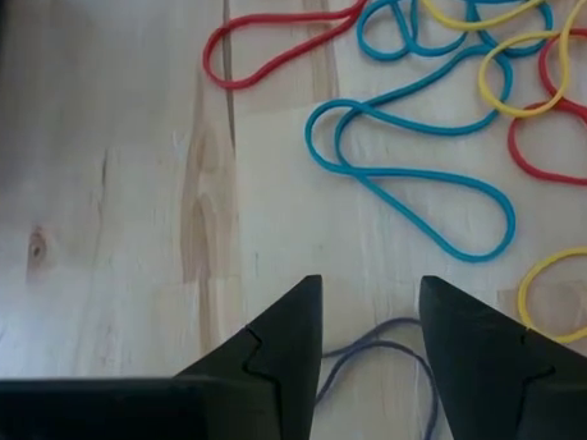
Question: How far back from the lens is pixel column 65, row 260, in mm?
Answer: About 170 millimeters from the camera.

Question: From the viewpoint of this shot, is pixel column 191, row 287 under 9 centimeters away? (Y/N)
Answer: N

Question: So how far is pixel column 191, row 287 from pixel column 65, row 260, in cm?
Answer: ~5.4 centimeters

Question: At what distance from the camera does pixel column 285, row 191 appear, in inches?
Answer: I'd estimate 6.2 inches.

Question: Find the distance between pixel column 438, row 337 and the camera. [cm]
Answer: Close to 8.8 centimeters.

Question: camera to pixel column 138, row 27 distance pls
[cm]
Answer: Somewhere near 19.2 centimeters.

